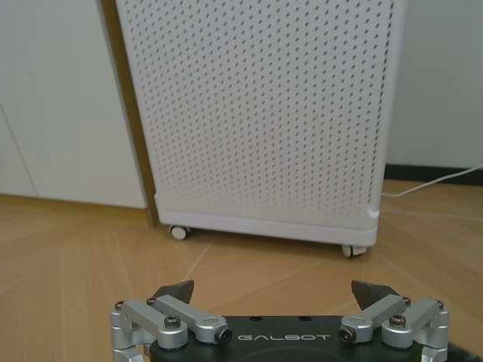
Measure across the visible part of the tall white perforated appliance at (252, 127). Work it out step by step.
Actual span ≈ 53.7 cm
Opposite edges: (143, 127), (388, 127)
Span in the image = 388 - 143 = 245 px
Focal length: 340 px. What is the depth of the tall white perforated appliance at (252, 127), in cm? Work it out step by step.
Distance = focal length × actual span / span in the image = 340 × 53.7 / 245 = 74.5 cm
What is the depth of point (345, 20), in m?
0.568
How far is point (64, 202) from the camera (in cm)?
115.0
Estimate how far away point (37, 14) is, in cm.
75.4
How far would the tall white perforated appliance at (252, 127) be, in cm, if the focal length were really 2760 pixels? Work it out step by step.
Distance = focal length × actual span / span in the image = 2760 × 53.7 / 245 = 604.9 cm
